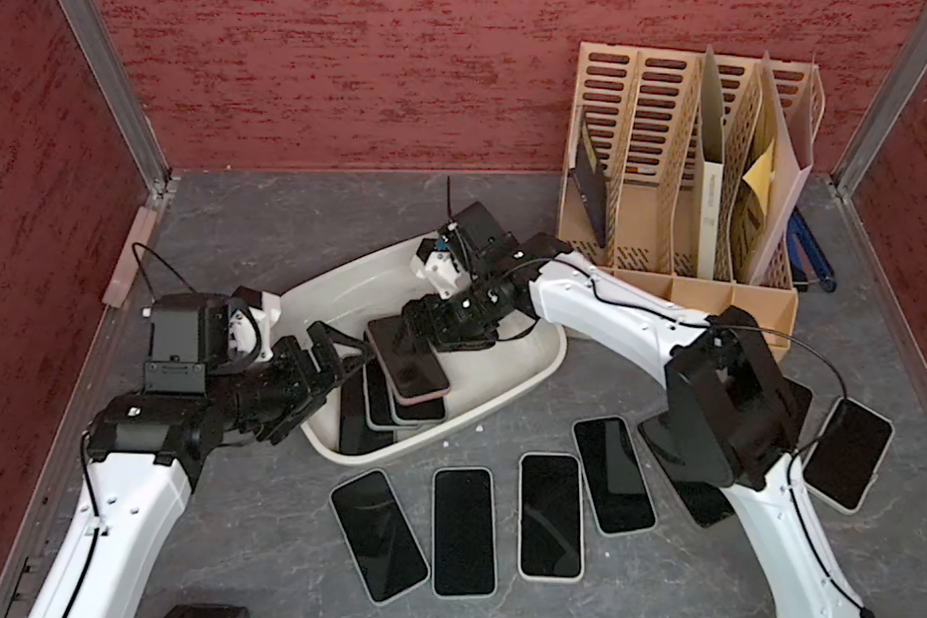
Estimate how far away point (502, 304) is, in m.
0.738
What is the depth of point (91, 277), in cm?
106.8
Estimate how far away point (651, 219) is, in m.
1.180
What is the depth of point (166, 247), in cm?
113.5
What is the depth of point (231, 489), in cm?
89.1
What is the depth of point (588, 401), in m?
0.976
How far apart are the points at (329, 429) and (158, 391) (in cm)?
36.9
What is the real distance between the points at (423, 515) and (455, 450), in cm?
9.2
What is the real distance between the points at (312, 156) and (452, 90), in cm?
28.4
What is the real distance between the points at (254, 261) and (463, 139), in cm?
39.5
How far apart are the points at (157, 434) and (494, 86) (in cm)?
75.9
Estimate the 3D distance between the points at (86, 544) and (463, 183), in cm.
84.8
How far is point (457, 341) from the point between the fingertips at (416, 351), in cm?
10.5
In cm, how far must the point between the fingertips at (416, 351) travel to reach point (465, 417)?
11.9
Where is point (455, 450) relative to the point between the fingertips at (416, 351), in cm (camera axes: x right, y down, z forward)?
5.1, 12.4, -1.8
